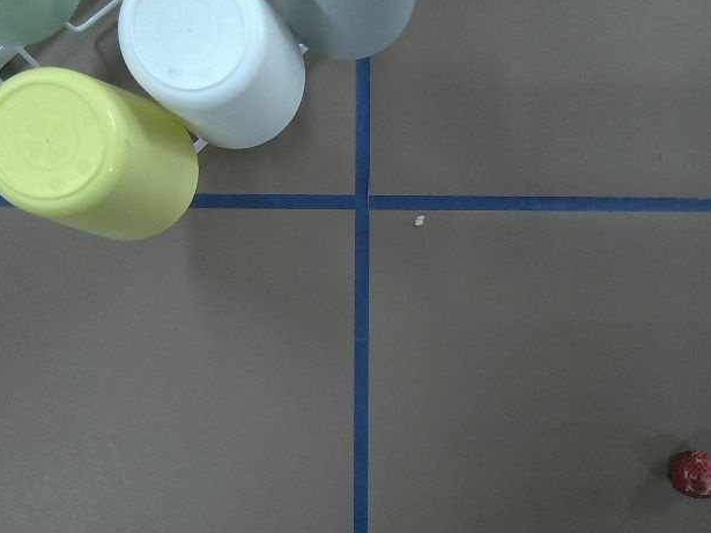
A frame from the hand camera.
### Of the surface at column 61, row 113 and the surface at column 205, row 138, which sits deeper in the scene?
The surface at column 205, row 138

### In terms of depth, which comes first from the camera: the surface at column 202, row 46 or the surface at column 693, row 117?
The surface at column 202, row 46

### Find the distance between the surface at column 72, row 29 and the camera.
Roughly 35.2 centimetres

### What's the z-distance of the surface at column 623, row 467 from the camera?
Roughly 37.3 centimetres

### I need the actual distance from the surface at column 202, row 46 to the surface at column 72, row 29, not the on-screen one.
Roughly 20.6 centimetres

